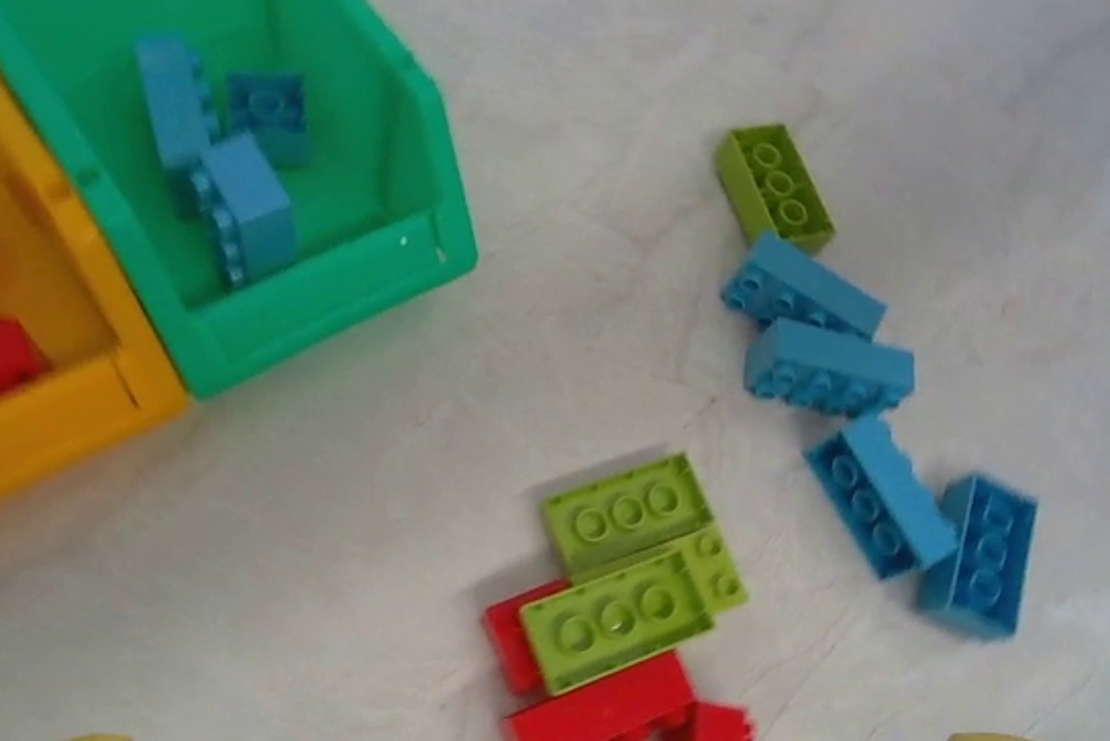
Splitting the image down the middle and listing items per half, on which half's list, right or left, does the blue brick near 896,523 not appear? Return JSON.
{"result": "left"}
Nudging the green bin near 251,23 so it sits nearer the image's vertical centre line means moving it which way, left or right? Return JSON.
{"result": "right"}
Is the green bin near 251,23 most distant from the right or left edge of the photo? Return JSON.
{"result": "right"}
